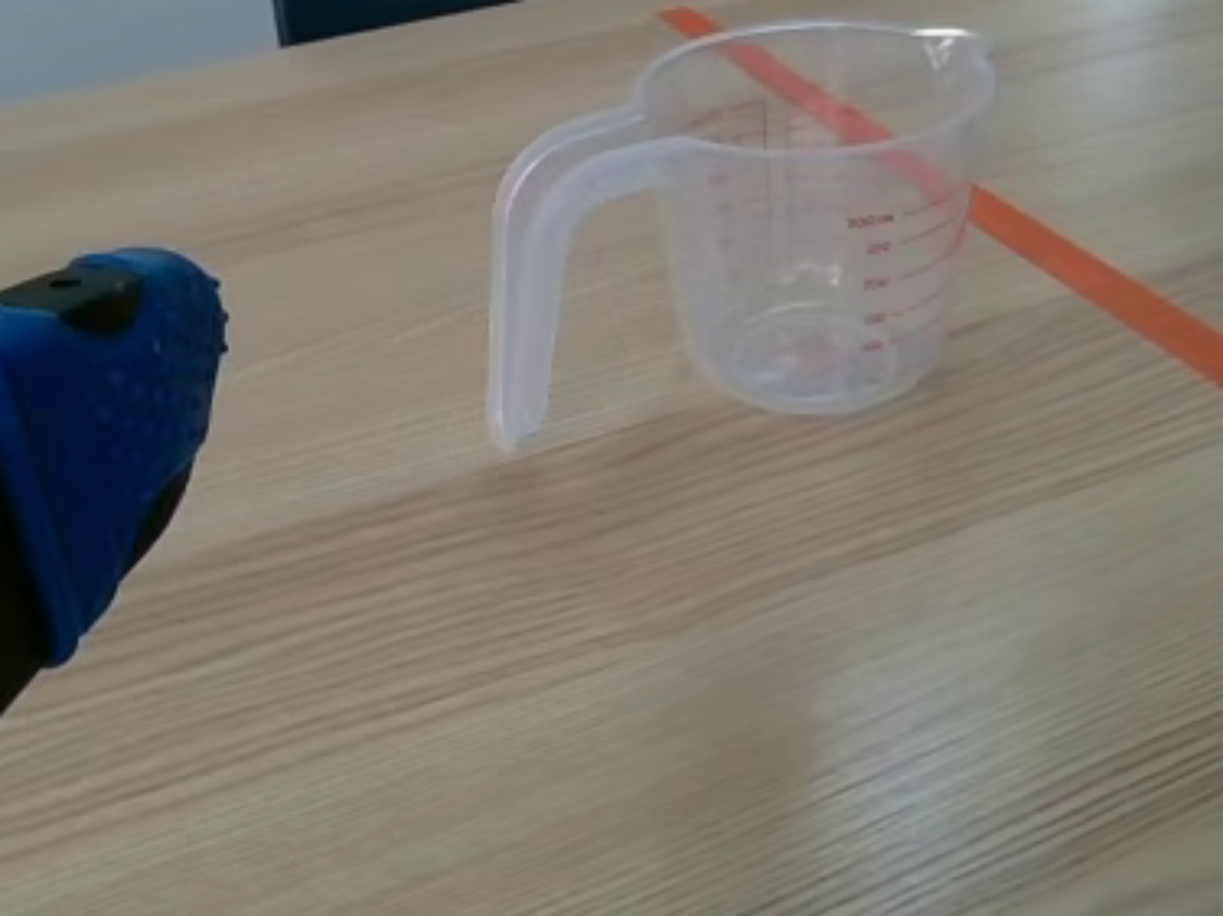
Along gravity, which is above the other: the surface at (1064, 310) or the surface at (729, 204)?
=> the surface at (729, 204)
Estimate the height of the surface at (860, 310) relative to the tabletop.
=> 0.041 m
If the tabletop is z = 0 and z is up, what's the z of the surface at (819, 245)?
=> 0.063 m
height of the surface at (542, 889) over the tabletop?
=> 0.000 m
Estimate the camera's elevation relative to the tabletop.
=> 0.217 m
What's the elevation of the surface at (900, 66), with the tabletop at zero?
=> 0.082 m
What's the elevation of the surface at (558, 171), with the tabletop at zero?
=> 0.076 m
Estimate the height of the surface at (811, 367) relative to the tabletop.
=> 0.019 m
